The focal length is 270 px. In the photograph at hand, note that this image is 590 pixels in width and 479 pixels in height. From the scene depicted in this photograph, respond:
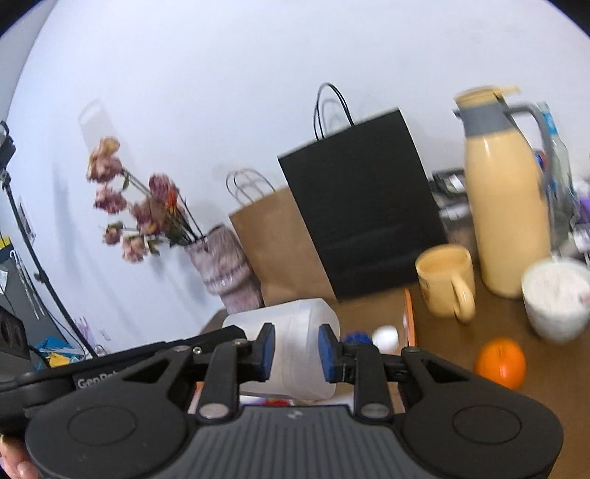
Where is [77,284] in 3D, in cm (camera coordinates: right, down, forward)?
(-131.5, 10.9, 126.3)

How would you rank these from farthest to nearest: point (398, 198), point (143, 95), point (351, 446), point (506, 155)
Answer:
point (143, 95) > point (398, 198) > point (506, 155) > point (351, 446)

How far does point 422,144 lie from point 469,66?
0.226 meters

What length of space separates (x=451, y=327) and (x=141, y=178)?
91.1 cm

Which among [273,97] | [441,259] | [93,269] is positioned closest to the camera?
[441,259]

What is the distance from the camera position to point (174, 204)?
1.576 ft

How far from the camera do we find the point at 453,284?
13.97 inches

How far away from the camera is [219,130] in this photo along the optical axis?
2.002 feet

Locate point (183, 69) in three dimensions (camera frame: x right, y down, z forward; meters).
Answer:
(-0.300, -0.525, 0.544)

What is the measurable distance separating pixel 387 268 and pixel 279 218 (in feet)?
0.846

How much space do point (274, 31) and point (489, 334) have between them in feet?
2.364

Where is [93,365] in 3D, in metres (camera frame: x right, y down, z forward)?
(-0.140, 0.068, 0.141)

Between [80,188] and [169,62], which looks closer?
[169,62]

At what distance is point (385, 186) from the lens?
457 mm

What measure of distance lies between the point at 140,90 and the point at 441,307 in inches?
37.22

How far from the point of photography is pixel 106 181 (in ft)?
1.375

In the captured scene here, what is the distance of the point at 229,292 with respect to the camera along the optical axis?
0.698 meters

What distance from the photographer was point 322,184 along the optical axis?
0.499m

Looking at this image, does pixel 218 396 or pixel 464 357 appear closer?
pixel 218 396

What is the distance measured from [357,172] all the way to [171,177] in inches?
21.48

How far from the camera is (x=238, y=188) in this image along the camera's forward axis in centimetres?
67.3

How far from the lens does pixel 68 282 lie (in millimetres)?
1310

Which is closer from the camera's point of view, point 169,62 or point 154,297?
point 169,62
